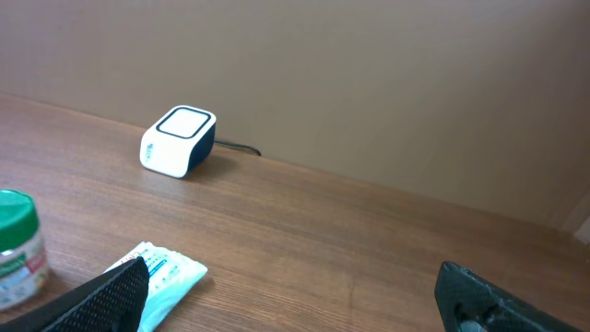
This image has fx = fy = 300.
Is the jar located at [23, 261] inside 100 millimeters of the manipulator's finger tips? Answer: no
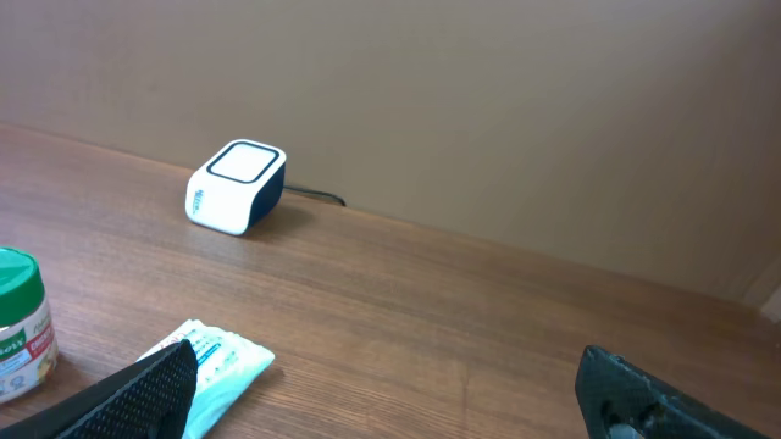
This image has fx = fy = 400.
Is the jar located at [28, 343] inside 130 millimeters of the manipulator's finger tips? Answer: no
